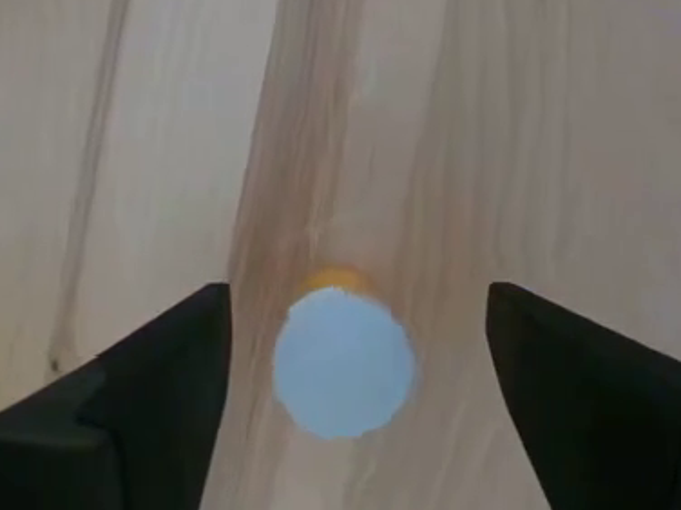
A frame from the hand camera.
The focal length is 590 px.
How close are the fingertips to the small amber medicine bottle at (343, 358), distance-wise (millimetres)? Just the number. 9
